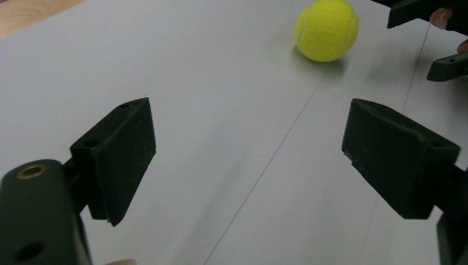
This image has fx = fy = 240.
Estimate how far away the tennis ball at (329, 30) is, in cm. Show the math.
Real size: about 6.2 cm
Edge pixels: (296, 30), (357, 30)
Size in pixels = 357 - 296 = 61 px
Distance = focal length * real size / size in pixels = 240 * 6.2 / 61 = 24.4 cm
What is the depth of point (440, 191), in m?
0.057
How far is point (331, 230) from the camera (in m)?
0.183
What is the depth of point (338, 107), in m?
0.254
